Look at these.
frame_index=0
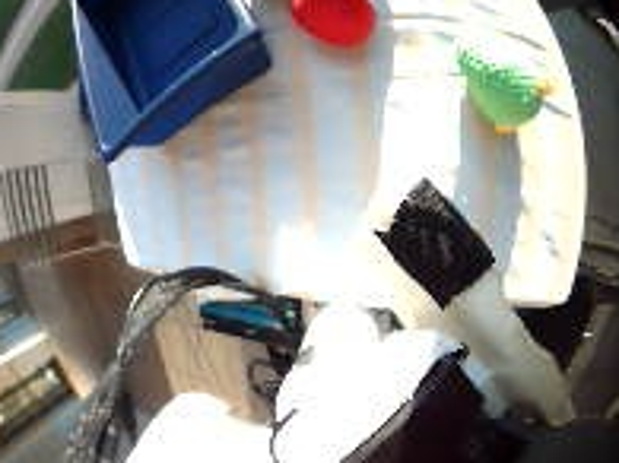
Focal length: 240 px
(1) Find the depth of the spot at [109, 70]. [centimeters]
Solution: 24.6
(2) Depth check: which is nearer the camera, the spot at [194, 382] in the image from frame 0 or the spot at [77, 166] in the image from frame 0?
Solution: spot at [77, 166] in the image from frame 0
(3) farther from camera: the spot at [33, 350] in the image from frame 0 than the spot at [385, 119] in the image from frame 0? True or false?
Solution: true
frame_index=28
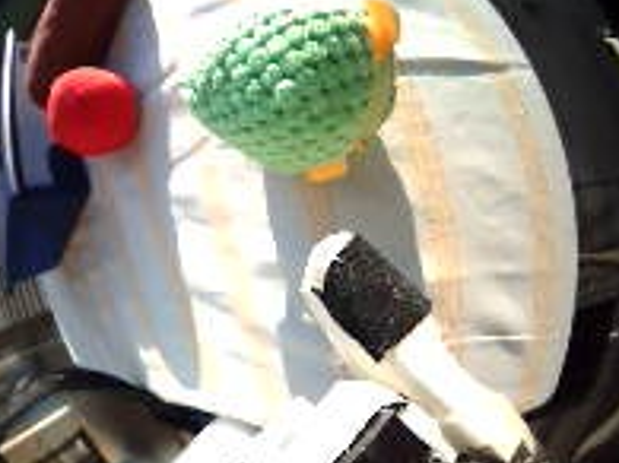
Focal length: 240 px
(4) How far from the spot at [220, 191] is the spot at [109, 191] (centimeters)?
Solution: 14.0
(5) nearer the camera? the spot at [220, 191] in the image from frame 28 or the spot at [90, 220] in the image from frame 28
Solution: spot at [220, 191] in the image from frame 28
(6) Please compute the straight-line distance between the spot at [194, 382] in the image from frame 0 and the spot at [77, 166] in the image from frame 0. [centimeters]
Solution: 194.7
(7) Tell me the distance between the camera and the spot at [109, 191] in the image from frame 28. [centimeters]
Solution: 18.5
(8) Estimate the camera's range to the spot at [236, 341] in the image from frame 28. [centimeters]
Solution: 16.8
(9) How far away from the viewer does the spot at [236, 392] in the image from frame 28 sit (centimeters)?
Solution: 17.7
